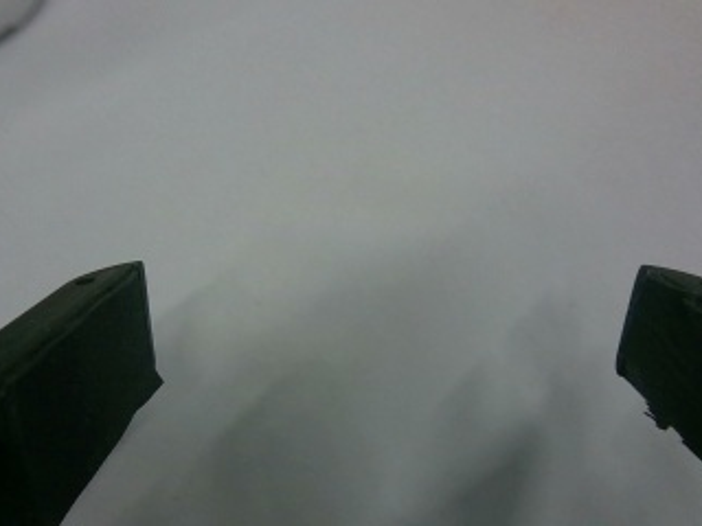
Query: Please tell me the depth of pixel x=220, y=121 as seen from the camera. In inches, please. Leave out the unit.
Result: 6.9
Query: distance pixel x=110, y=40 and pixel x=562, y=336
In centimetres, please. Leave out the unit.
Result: 20.9
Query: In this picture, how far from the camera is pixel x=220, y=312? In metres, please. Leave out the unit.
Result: 0.133
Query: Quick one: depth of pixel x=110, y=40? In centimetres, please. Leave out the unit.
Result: 20.0
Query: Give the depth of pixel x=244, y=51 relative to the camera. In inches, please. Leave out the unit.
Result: 7.7
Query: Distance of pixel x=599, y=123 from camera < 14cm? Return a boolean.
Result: False
